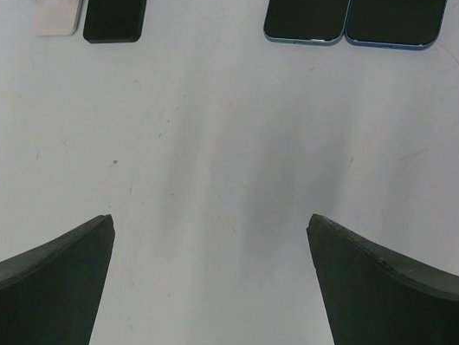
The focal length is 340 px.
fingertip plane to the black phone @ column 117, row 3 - 30.0 cm
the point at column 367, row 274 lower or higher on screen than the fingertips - Lower
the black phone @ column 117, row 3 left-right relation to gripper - Left
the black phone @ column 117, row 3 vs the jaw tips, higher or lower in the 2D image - Higher
